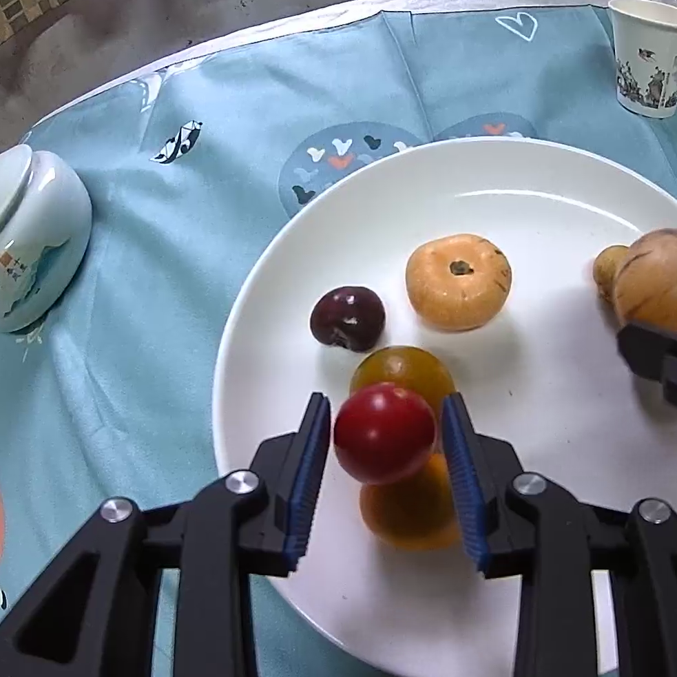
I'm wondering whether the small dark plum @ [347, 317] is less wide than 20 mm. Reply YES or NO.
NO.

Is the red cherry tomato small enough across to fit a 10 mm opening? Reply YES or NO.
NO.

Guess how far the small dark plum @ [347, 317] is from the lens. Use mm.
About 177 mm.

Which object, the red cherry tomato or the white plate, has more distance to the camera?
The white plate.

